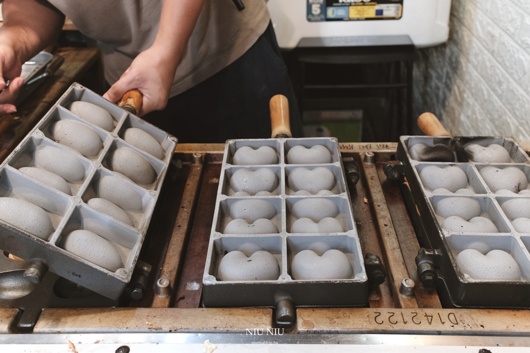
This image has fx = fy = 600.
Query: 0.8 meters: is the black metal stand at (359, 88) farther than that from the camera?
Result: yes
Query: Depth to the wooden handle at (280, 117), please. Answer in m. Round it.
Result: approx. 0.88 meters
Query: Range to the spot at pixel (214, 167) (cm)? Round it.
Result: approx. 90 centimeters
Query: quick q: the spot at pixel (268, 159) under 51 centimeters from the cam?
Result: no
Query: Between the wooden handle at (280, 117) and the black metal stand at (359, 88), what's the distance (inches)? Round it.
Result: approx. 37 inches
